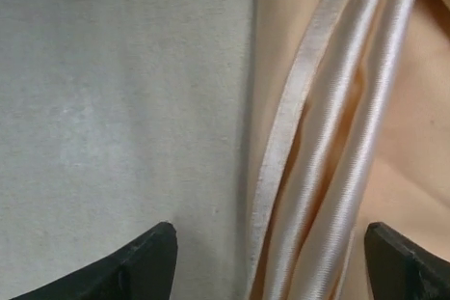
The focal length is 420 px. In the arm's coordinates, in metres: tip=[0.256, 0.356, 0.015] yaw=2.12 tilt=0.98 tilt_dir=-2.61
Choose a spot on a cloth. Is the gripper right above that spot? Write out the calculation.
Cloth: pixel (402, 122)
Where the gripper would land: (271, 230)
Gap right in the picture ≈ 0.048 m
Gap up in the picture ≈ 0.039 m
Picture right, in the arm's axes = (cos(yaw), sin(yaw)) = (cos(2.12), sin(2.12)) = (-0.522, 0.853)
Picture up, in the arm's axes = (-sin(yaw), cos(yaw)) = (-0.853, -0.522)
Move = gap right × picture right + gap up × picture up = 0.048 × (-0.522, 0.853) + 0.039 × (-0.853, -0.522) = (-0.058, 0.021) m
New position = tip + move = (0.256, 0.356) + (-0.058, 0.021) = (0.198, 0.377) m
Distance to move = √((-0.058)² + 0.021²) = 0.062 m
Lined up (within 0.02 m)? 0.062 ≥ 0.02, so no
